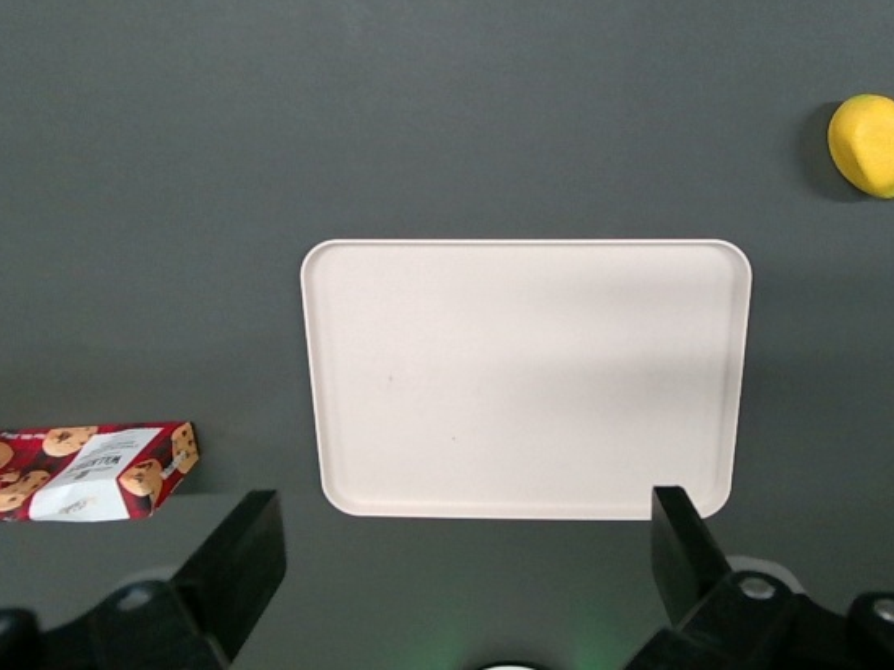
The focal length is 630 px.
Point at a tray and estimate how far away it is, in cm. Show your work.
Position in the image: (527, 376)
Edges: (311, 379), (742, 379)
Apparent span = 742 − 311 = 431 px
Actual span ≈ 38.2 cm
Depth = focal length × actual span ÷ apparent span = 630 × 38.2 ÷ 431 = 55.8 cm
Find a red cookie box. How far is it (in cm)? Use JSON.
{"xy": [88, 474], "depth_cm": 52.7}
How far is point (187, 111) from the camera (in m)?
0.509
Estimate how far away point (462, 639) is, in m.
0.639
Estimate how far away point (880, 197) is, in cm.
50.8
